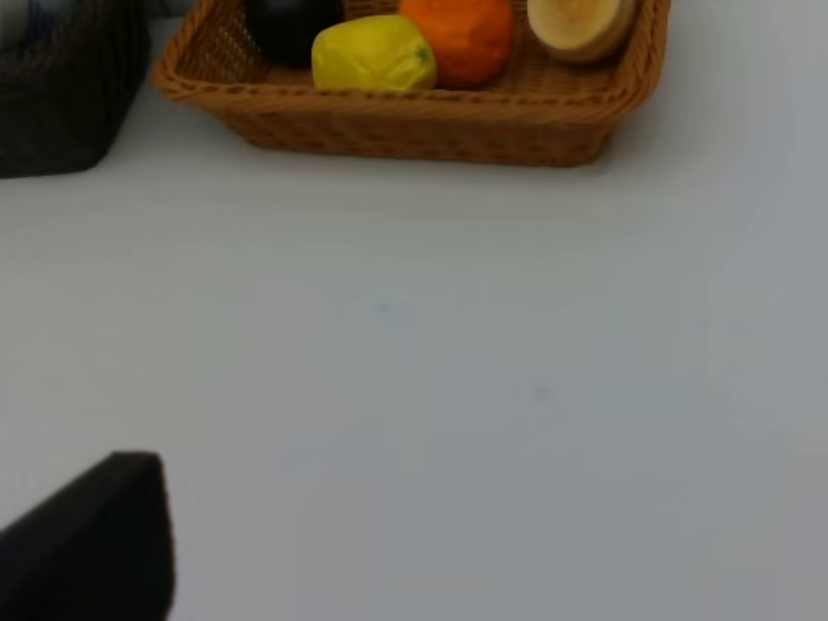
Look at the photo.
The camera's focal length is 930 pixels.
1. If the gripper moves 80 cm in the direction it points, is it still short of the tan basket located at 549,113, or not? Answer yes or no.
no
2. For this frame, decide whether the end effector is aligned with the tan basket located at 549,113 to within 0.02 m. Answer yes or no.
no
